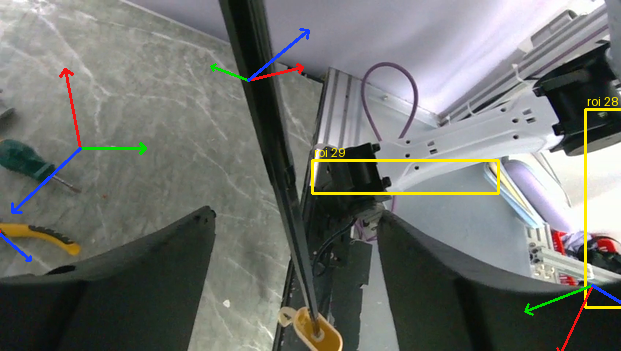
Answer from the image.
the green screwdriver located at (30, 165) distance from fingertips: 40 centimeters
